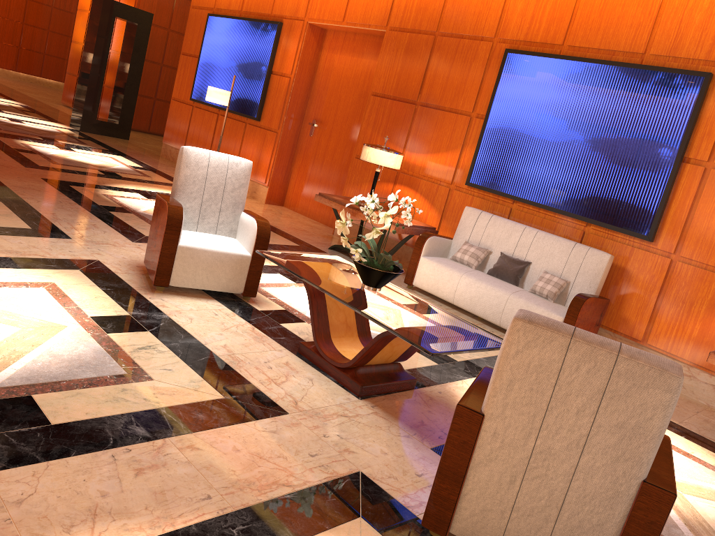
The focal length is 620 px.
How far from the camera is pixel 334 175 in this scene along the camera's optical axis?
861 centimetres

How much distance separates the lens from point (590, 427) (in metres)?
2.01

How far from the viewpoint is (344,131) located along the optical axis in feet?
27.9

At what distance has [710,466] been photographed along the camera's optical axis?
3.78 meters

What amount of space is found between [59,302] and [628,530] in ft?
10.2

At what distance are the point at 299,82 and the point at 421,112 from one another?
2455mm

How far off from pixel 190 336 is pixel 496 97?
13.9ft

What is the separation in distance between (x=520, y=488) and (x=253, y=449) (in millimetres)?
1111

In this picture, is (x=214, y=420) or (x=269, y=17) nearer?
(x=214, y=420)

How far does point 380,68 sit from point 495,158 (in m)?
2.11

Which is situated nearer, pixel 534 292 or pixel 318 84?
pixel 534 292

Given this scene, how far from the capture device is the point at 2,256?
4.07 meters

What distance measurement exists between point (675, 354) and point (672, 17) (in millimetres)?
2871

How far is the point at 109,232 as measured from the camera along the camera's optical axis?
5.32 m

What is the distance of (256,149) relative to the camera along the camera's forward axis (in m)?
9.24

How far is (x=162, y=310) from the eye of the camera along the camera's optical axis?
3894 mm

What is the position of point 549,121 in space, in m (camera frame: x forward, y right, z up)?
(5.99, 1.86, 1.18)

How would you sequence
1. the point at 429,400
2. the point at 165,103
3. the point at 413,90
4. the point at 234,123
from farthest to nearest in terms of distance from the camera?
1. the point at 165,103
2. the point at 234,123
3. the point at 413,90
4. the point at 429,400

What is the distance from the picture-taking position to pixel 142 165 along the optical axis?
9652 millimetres

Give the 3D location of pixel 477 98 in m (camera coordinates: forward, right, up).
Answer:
(6.66, 1.29, 1.56)

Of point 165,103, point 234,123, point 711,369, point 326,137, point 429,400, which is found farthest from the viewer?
point 165,103

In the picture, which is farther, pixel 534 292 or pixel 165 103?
pixel 165 103

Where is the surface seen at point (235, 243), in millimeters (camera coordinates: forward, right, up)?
(4515, -889, -5)
